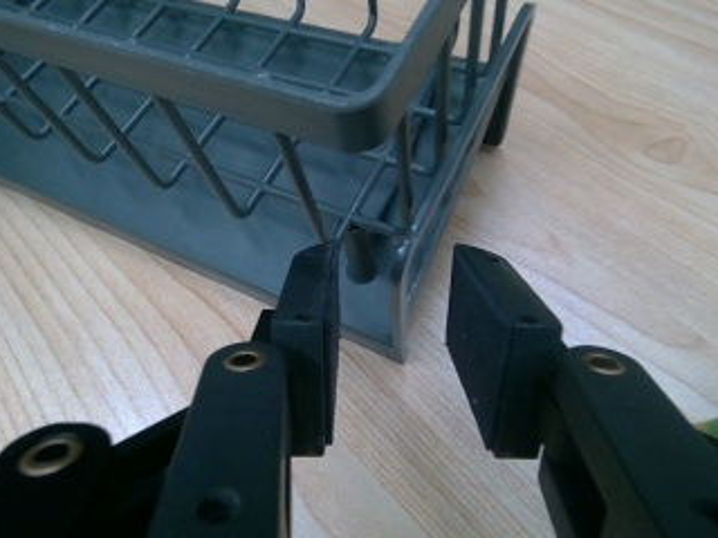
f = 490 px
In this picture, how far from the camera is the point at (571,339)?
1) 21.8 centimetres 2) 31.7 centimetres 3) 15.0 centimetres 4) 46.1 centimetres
3) 15.0 centimetres
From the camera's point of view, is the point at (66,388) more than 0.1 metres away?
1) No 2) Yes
2) Yes
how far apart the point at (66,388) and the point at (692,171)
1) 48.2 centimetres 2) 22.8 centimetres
2) 22.8 centimetres
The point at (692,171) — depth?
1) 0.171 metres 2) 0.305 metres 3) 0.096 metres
1) 0.171 metres
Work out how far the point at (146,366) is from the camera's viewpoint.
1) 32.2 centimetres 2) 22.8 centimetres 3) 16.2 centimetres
3) 16.2 centimetres
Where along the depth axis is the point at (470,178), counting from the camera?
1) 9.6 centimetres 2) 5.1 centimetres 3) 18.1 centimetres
3) 18.1 centimetres
